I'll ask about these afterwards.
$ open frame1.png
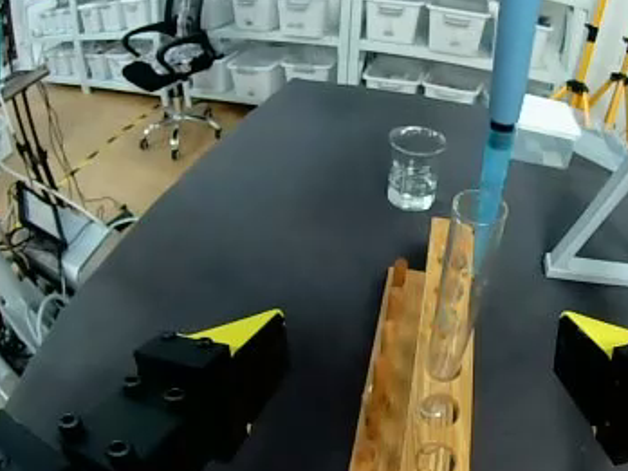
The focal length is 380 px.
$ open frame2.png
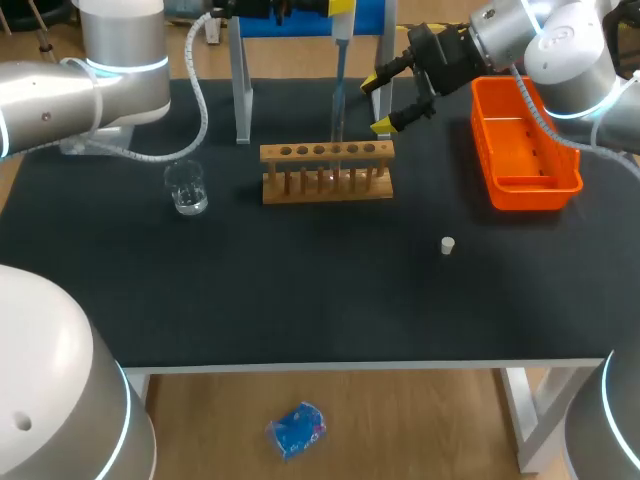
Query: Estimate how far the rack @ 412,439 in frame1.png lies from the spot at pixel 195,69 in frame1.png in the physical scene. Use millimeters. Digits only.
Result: 1948
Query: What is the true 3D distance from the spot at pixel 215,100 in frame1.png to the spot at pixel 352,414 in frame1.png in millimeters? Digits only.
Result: 2499
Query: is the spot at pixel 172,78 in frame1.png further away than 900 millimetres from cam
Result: Yes.
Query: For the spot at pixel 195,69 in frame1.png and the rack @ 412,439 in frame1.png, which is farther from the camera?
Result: spot at pixel 195,69 in frame1.png
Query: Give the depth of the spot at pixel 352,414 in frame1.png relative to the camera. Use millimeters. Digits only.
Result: 272
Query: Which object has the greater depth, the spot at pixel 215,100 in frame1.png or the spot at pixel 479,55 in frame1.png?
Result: spot at pixel 215,100 in frame1.png
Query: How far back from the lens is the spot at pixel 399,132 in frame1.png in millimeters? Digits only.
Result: 417
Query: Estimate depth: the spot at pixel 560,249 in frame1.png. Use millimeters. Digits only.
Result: 330
